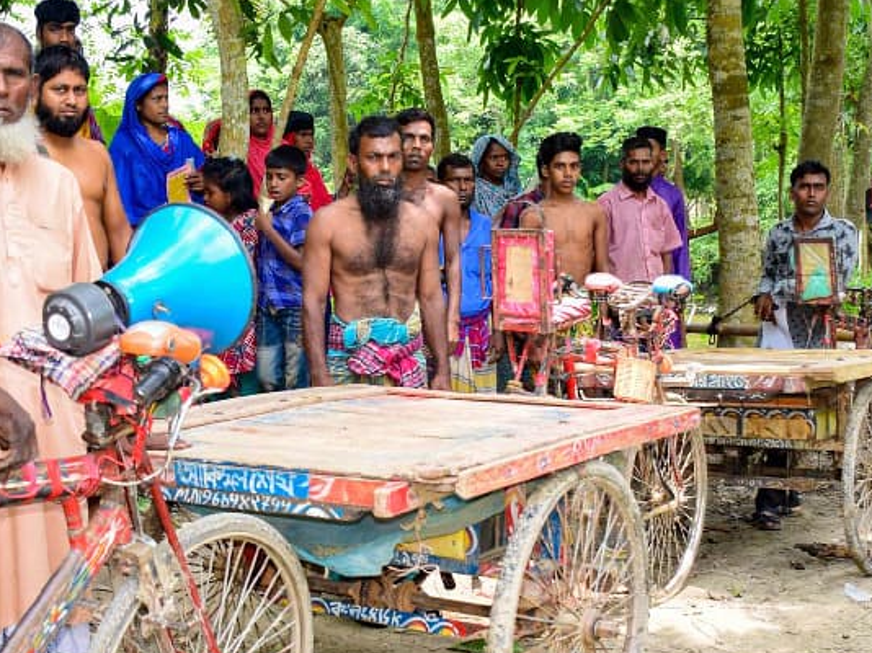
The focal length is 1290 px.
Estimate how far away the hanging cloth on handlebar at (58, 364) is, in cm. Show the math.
Edge pixels: (0, 355), (122, 355)
True span ≈ 25.3 cm
Span in pixels = 122 − 0 = 122 px
Distance from the camera = focal length × true span ÷ span in pixels = 1290 × 25.3 ÷ 122 = 267.5 cm
